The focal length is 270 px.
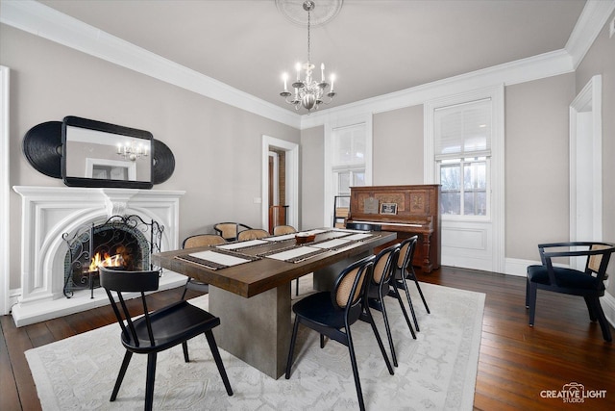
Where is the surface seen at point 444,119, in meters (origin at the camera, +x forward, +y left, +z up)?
(4.57, -2.35, 1.47)

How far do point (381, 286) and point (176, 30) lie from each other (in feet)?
11.4

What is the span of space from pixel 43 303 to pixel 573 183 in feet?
20.8

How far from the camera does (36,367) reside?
6.02 ft

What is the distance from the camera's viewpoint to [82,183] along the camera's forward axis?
296 centimetres

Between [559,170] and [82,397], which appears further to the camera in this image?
[559,170]

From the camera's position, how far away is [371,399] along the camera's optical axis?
154cm

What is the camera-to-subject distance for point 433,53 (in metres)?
3.58

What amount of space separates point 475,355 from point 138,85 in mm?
4623

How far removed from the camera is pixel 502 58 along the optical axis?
3.74 metres

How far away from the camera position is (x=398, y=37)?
3195 mm

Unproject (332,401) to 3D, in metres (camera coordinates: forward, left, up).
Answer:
(1.53, -0.15, -1.13)

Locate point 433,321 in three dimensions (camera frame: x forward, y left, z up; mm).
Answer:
(2496, -1183, -1089)

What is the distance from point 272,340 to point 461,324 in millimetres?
1792

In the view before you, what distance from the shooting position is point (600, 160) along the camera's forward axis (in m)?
2.76

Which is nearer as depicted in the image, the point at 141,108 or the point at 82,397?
the point at 82,397

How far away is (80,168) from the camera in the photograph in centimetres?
296

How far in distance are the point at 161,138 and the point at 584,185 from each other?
564 centimetres

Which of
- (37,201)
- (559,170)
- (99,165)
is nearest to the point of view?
(37,201)

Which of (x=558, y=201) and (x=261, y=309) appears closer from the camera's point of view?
(x=261, y=309)

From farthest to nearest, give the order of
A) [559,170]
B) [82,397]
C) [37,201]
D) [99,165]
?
[559,170], [99,165], [37,201], [82,397]

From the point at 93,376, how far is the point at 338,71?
14.2 feet

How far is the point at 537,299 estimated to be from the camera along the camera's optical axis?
302 centimetres
